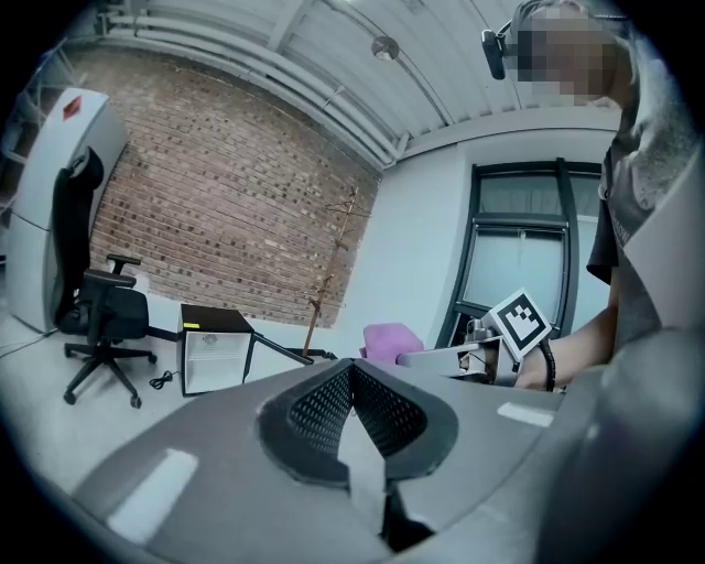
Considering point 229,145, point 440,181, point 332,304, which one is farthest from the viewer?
point 332,304

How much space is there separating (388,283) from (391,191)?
1.186 meters

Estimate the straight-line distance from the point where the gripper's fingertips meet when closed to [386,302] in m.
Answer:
1.509

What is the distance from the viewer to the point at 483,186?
140.3 centimetres

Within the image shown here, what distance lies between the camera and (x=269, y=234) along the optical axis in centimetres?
140.8

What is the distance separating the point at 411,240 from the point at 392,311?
2.278 feet

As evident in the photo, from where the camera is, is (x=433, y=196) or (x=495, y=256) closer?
(x=495, y=256)

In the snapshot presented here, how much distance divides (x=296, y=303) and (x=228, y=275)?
717 mm

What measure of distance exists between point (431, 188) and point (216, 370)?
2330 mm

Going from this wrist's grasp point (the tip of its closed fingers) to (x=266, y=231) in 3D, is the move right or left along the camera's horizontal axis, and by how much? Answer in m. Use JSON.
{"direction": "left", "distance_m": 0.791}

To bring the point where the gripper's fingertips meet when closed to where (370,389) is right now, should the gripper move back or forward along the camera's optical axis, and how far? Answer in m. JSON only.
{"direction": "back", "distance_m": 0.022}

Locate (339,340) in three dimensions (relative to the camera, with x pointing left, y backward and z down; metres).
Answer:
(0.148, -1.909, 0.727)

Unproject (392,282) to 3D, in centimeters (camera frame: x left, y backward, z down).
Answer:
(-39.0, -158.0, 2.6)

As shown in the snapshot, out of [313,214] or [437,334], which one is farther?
[313,214]

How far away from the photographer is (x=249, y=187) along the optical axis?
121.4 centimetres

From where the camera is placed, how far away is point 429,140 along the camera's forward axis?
1.470m

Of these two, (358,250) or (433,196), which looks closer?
(433,196)

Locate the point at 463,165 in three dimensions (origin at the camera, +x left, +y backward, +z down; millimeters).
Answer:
(-1062, -1238, -1096)

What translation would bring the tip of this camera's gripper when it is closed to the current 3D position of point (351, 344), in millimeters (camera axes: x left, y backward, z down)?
(12, -1647, 654)

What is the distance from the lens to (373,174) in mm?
2005

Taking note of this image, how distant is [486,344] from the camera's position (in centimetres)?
15.3

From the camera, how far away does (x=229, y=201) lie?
1.141 metres

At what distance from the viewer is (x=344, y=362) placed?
0.101 m

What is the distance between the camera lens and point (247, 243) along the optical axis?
130.6 centimetres

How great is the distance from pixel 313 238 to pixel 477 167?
6.458 ft

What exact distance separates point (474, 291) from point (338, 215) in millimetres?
1571

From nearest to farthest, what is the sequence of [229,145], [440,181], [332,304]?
1. [229,145]
2. [440,181]
3. [332,304]
